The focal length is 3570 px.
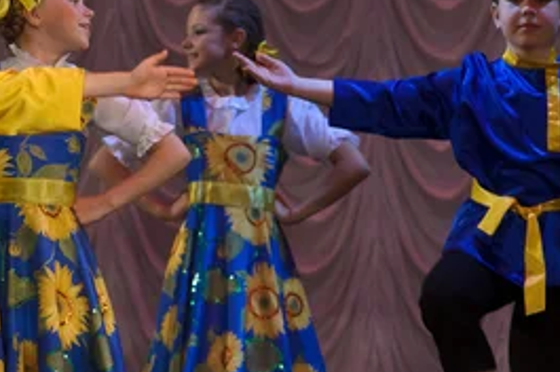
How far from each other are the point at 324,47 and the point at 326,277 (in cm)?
70

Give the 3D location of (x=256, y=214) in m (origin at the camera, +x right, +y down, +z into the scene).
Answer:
(-0.06, 0.08, 9.39)

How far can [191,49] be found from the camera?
31.1ft

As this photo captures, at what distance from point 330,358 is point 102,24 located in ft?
3.97

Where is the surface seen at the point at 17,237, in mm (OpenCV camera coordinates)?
(-611, 121, 8306)

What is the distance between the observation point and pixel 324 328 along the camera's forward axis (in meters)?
10.5

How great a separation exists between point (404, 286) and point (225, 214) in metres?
1.31

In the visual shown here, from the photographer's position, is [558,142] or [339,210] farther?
[339,210]

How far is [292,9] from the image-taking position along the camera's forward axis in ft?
35.0

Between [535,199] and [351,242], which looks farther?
[351,242]

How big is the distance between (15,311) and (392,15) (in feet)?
8.94

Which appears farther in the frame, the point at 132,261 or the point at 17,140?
the point at 132,261

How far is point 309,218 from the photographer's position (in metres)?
10.6

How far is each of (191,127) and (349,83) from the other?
1428mm

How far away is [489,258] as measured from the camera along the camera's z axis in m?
8.08

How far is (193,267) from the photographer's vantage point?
935 centimetres

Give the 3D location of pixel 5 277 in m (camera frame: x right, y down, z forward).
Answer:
(-0.64, 0.21, 8.27)

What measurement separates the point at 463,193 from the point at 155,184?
1943 mm

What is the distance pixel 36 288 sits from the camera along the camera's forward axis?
8.22m

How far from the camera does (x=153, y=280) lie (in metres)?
10.6

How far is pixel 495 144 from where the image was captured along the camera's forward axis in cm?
814
